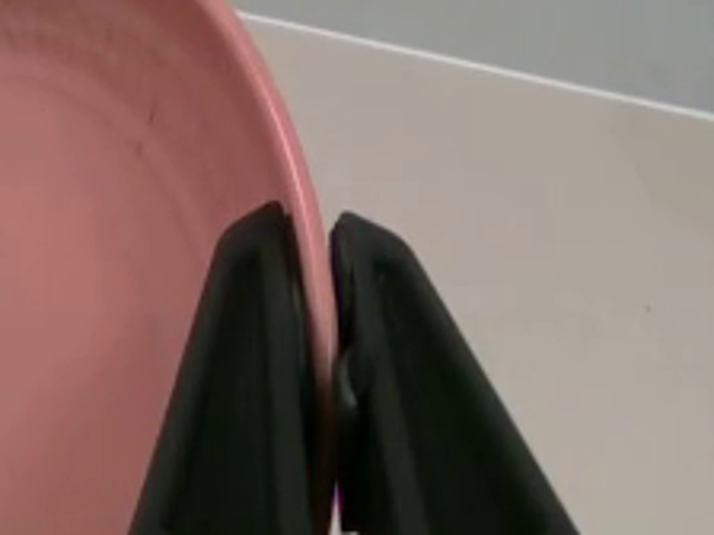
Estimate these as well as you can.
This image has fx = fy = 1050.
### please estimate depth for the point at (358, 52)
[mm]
approx. 682 millimetres

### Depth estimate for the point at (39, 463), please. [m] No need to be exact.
approx. 0.16 metres

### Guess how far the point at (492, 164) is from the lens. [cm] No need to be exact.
approx. 61 centimetres

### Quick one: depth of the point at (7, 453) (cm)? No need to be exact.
approx. 16 centimetres

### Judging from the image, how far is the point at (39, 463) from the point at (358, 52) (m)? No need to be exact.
approx. 0.55 metres

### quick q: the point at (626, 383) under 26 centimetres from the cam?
no

